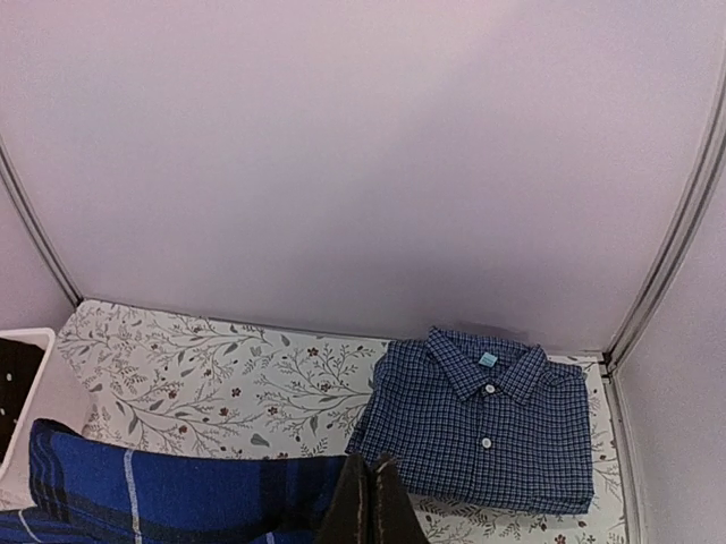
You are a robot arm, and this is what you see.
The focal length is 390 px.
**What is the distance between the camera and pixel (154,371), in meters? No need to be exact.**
approximately 0.61 m

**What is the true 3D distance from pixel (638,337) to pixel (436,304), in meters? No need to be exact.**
approximately 0.36 m

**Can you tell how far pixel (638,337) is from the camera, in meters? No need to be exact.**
approximately 0.53 m

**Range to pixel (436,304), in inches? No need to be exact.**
approximately 23 in

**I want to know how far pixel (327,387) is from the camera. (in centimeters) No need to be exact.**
approximately 58 cm

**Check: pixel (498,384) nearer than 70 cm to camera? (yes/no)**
yes

